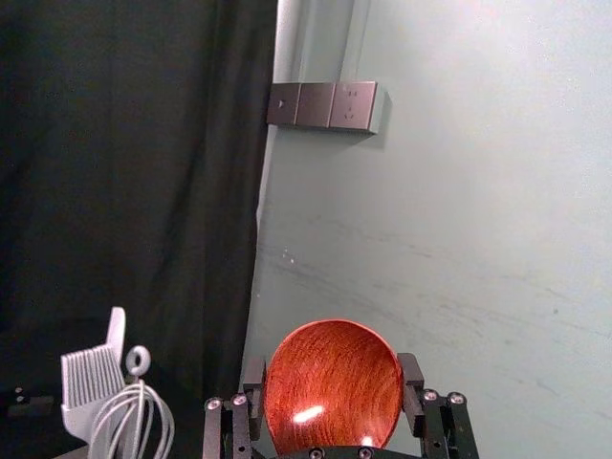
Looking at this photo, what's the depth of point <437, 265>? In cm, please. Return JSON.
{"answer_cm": 65.2}
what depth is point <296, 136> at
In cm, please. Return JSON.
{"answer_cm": 83.9}
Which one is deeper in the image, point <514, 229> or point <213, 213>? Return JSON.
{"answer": "point <213, 213>"}
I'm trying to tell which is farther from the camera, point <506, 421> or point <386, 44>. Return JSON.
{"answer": "point <386, 44>"}
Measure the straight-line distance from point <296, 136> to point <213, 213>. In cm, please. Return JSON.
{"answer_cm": 25.6}
